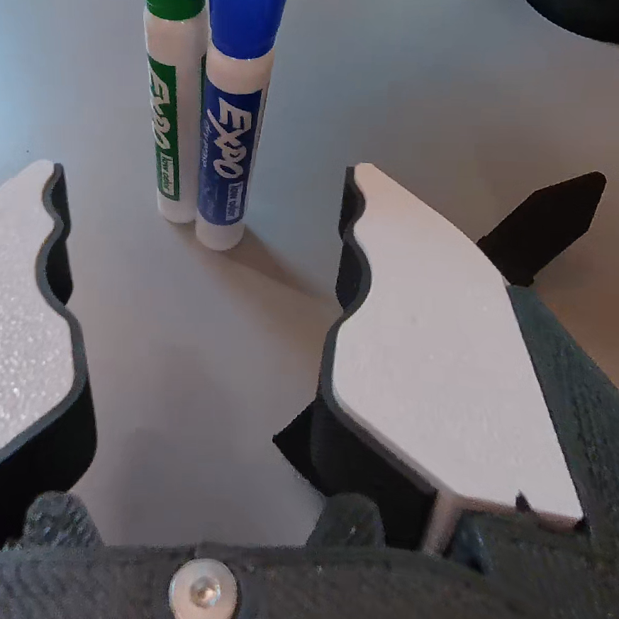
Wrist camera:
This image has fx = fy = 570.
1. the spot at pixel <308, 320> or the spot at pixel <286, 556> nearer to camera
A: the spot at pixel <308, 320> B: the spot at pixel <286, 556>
B
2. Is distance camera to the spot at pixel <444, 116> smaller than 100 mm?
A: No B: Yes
A
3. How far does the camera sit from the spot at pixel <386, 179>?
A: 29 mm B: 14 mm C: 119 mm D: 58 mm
C
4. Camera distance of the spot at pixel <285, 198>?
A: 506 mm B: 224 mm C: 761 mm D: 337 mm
B
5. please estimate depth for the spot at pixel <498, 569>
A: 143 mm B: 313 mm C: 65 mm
C
